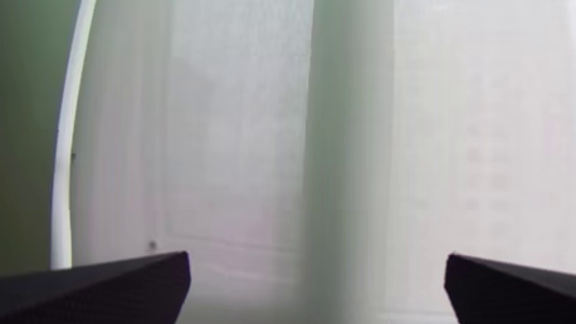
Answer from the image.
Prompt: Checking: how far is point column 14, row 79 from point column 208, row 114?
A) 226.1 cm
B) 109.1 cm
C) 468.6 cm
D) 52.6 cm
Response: D

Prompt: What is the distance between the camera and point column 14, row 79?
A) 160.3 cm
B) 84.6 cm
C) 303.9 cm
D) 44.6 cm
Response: B

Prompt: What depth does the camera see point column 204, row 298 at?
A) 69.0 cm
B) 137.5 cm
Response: A

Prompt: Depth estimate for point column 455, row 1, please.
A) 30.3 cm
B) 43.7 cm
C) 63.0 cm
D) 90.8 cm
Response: C

